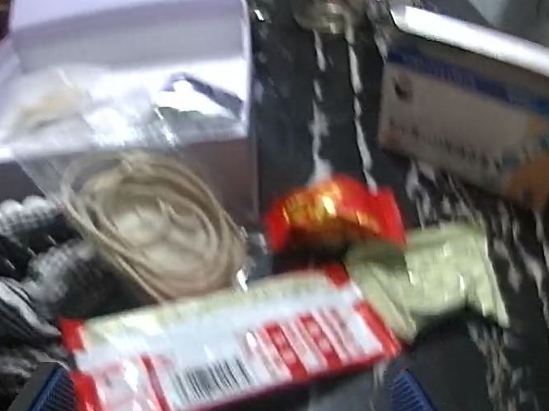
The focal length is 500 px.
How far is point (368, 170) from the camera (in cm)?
30.3
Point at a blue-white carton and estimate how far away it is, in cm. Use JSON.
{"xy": [477, 116], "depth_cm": 25.4}
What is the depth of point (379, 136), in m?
0.313
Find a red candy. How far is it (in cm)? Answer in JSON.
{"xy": [330, 209], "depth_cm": 23.5}
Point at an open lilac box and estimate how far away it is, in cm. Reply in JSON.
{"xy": [186, 44], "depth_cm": 42.6}
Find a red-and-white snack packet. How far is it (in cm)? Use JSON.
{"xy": [228, 360], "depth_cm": 19.2}
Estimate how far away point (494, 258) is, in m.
0.240
